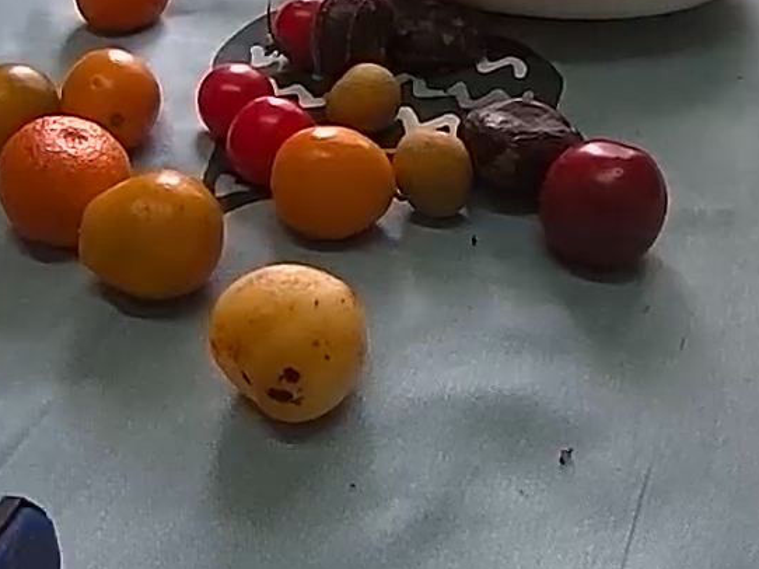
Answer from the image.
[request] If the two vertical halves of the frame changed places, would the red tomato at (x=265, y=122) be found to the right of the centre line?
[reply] yes
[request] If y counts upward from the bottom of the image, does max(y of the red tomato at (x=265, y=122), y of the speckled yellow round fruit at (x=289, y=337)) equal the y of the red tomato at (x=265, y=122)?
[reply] yes
